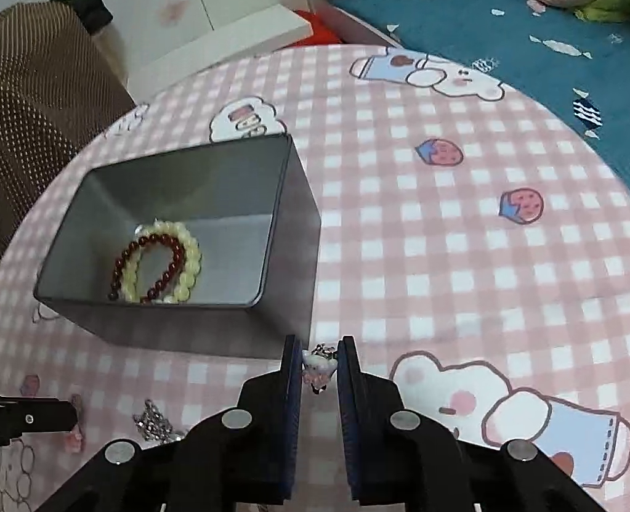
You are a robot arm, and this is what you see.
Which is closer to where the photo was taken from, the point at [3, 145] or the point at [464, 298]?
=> point at [464, 298]
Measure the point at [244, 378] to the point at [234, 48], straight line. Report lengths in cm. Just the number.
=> 112.5
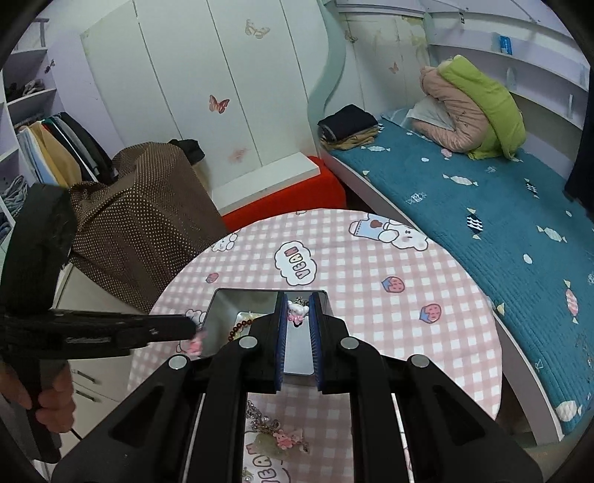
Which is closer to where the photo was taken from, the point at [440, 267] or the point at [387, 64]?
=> point at [440, 267]
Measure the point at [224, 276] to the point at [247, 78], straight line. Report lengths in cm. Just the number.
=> 118.3
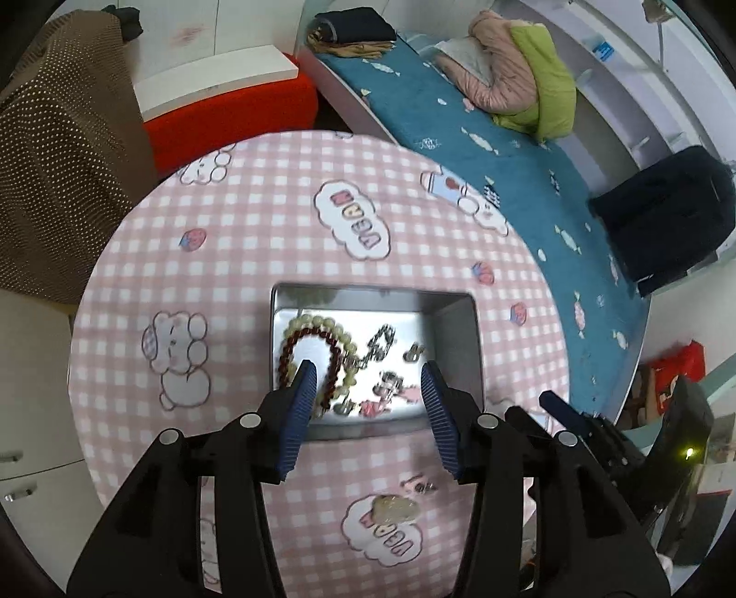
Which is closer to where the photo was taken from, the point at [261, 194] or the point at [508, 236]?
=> point at [261, 194]
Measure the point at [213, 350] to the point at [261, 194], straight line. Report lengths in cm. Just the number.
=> 15.1
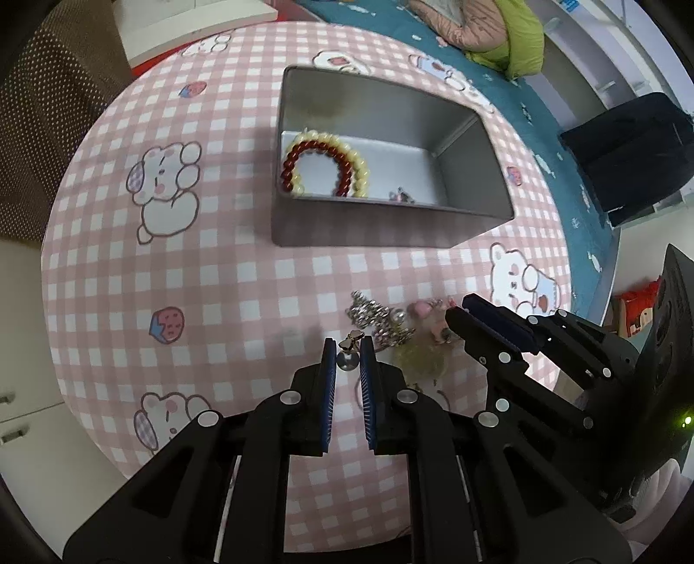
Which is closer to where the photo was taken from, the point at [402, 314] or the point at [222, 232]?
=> point at [222, 232]
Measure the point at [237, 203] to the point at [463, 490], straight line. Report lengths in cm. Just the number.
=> 18.2
